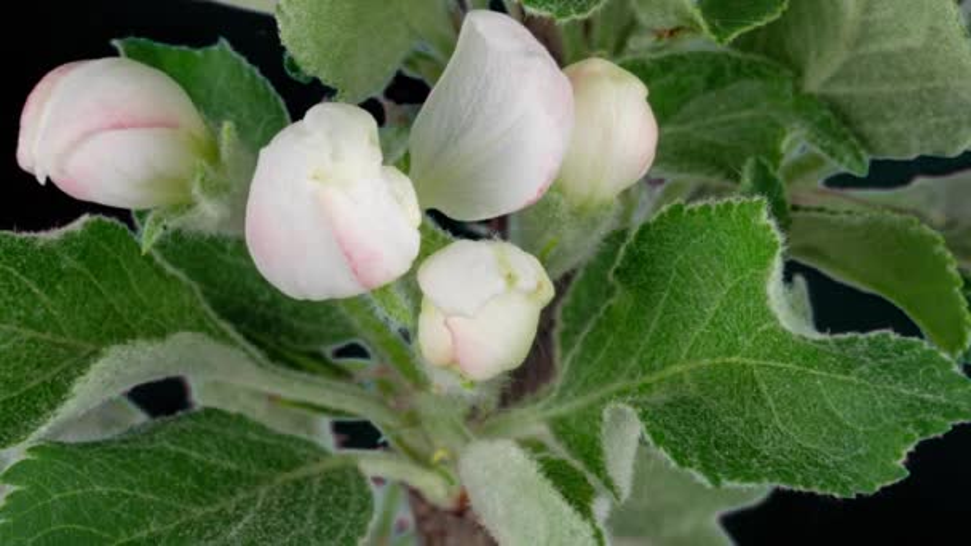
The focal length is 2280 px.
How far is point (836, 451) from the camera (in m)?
0.174
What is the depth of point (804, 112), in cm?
20.3
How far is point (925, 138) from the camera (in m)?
0.202
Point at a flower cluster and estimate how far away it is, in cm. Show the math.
Pixel: (368, 198)
Endpoints: (18, 155), (631, 184)
Size in pixels = √((631 − 18)² + (184 − 155)²) = 614 px
Actual size ≈ 4.7 cm
Depth = focal length × actual size / size in pixels = 2280 × 4.7 / 614 = 17.5 cm
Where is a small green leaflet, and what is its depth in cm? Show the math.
Pixel: (733, 115)
Endpoints: (622, 64), (864, 154)
Size in pixels = √((864 − 622)² + (154 − 64)²) = 258 px
Actual size ≈ 2.3 cm
Depth = focal length × actual size / size in pixels = 2280 × 2.3 / 258 = 20.3 cm
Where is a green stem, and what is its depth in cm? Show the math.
Pixel: (321, 395)
Endpoints: (222, 379), (401, 417)
Size in pixels = √((401 − 222)² + (417 − 379)²) = 183 px
Actual size ≈ 1.7 cm
Depth = focal length × actual size / size in pixels = 2280 × 1.7 / 183 = 21.2 cm
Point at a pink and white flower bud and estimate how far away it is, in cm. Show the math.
Pixel: (492, 123)
Endpoints: (463, 219), (519, 24)
Size in pixels = √((519 − 463)² + (219 − 24)²) = 203 px
Actual size ≈ 1.5 cm
Depth = focal length × actual size / size in pixels = 2280 × 1.5 / 203 = 16.8 cm
